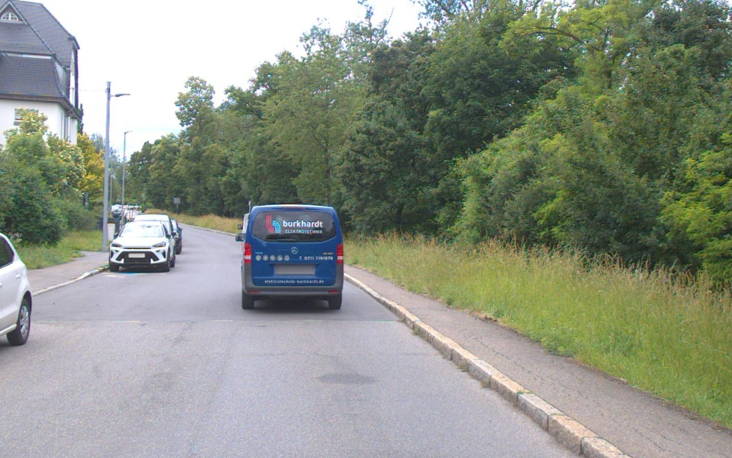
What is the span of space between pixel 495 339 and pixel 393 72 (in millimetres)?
33078

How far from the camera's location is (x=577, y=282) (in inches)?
552

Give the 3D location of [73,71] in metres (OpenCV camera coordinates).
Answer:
(-24.07, -12.33, 68.66)

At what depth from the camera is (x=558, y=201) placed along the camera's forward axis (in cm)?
1878

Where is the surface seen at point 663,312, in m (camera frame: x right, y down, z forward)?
(3.79, 1.02, 10.79)

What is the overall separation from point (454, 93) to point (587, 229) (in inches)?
818

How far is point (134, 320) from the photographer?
13296 mm

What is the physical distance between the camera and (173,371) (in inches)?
345

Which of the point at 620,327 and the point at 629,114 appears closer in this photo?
the point at 620,327

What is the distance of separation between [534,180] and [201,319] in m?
11.1

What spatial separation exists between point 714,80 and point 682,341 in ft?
56.3

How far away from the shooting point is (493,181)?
76.4ft

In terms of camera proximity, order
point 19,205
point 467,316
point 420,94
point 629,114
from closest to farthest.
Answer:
point 467,316, point 629,114, point 19,205, point 420,94

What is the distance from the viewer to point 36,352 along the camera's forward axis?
9.85m

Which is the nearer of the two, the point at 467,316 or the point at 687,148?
the point at 467,316

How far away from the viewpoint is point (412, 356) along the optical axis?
1029 centimetres

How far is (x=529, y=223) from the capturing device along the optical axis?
21511 mm

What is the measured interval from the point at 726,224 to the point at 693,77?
5.61 metres

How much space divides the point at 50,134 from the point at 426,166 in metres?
28.3

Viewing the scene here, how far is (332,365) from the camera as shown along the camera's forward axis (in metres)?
9.43

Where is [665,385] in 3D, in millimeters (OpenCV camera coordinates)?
(3002, 1493, 8487)

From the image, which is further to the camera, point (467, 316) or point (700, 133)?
point (700, 133)

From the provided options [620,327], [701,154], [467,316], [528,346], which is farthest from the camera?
[701,154]
